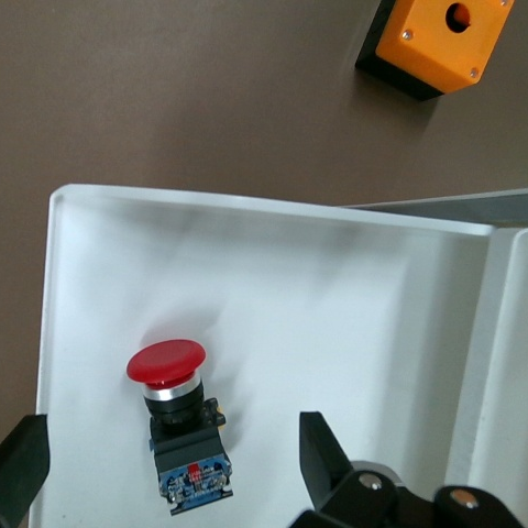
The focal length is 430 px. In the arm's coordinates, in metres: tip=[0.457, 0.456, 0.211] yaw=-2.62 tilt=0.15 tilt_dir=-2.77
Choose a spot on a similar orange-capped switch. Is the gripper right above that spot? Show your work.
Similar orange-capped switch: at (427, 46)
Going straight down, the gripper lands at: (167, 385)
Offset right in the image ≈ 0.210 m
Offset up in the image ≈ 0.201 m
Image right, in the arm's axes = (cos(yaw), sin(yaw)) = (cos(-2.62), sin(-2.62)) = (-0.867, -0.498)
Image up, in the arm's axes = (-sin(yaw), cos(yaw)) = (0.498, -0.867)
Move = offset right × image right + offset up × image up = 0.210 × (-0.867, -0.498) + 0.201 × (0.498, -0.867) = (-0.082, -0.279) m
New position = tip + move = (0.457, 0.456) + (-0.082, -0.279) = (0.375, 0.177) m
Distance to move = √((-0.082)² + (-0.279)²) = 0.291 m
Lined up (within 0.02 m)? 0.291 ≥ 0.02, so no
